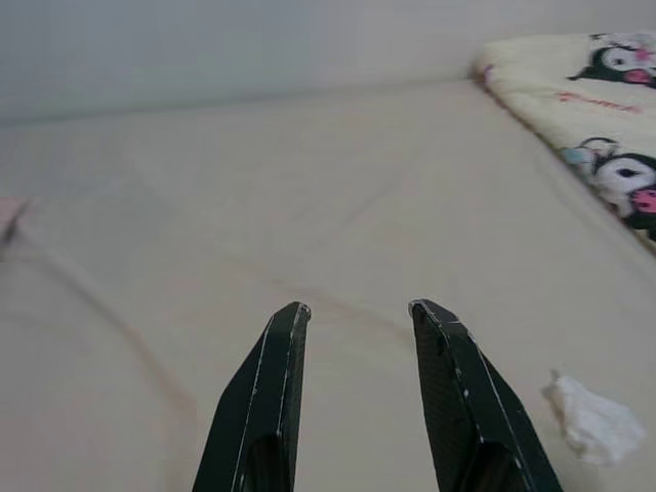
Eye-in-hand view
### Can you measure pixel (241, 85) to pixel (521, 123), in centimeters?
I get 56.8 cm.

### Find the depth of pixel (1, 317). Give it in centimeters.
That's 48.7 cm.

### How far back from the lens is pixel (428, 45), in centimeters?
It's 89.8 cm away.

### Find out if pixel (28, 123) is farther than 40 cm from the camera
Yes.

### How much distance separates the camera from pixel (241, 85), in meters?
I'd say 0.871 m.

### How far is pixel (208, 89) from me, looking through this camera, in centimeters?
Maybe 86.3 cm.

